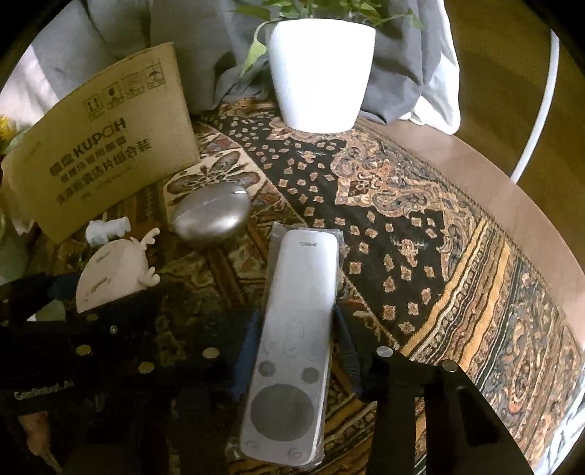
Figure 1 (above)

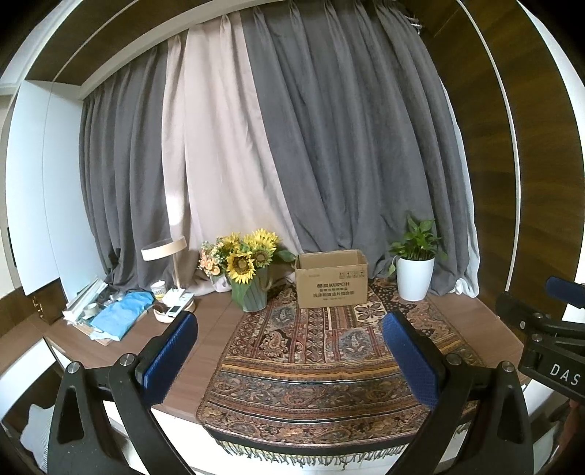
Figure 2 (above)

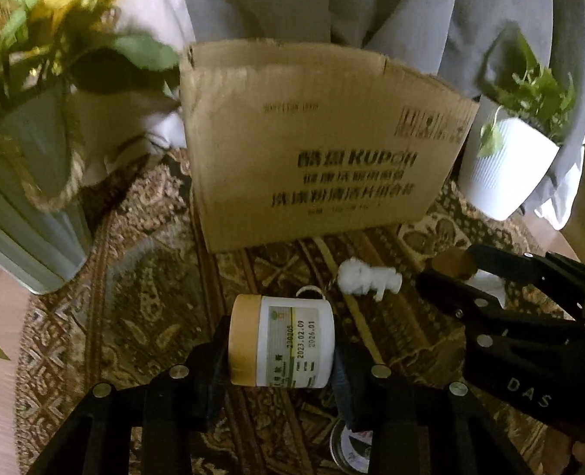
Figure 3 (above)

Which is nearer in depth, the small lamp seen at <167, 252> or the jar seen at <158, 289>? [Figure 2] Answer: the small lamp
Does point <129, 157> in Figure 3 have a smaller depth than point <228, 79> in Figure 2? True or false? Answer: true
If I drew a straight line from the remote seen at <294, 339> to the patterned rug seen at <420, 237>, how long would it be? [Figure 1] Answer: approximately 12.3 cm
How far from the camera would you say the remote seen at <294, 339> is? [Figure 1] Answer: approximately 10.3 cm
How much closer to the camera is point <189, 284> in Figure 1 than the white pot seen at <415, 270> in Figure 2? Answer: 48.6 cm
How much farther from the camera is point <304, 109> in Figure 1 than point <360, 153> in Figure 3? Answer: 6.0 cm
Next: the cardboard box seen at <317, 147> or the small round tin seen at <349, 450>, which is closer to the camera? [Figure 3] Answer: the small round tin
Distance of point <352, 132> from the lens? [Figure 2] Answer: approximately 64.8 cm
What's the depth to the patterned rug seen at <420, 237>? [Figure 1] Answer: approximately 15.6 cm
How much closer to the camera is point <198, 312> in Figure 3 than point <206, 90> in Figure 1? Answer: 9.0 cm
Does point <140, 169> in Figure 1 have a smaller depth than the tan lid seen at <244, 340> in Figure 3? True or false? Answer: false
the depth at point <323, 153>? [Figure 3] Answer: approximately 16.7 cm
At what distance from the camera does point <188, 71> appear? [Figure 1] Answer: approximately 21.9 cm
